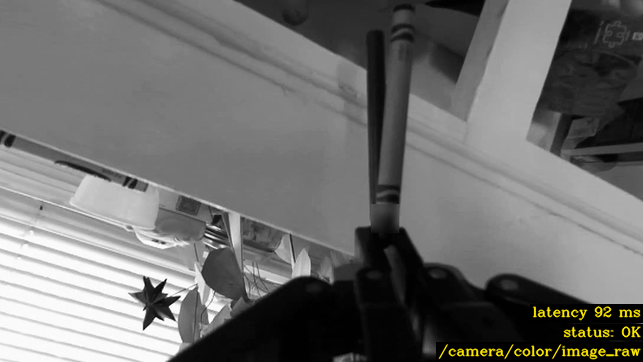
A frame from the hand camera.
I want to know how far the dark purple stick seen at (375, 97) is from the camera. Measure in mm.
182
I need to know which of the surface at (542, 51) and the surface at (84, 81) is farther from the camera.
surface at (542, 51)
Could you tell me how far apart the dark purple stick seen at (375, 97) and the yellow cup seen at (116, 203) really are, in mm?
197
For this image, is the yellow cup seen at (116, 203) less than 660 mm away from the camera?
yes
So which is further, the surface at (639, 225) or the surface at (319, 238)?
surface at (639, 225)
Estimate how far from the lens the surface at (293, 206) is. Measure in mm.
203
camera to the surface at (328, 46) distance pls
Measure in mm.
691
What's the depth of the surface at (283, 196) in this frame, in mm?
201
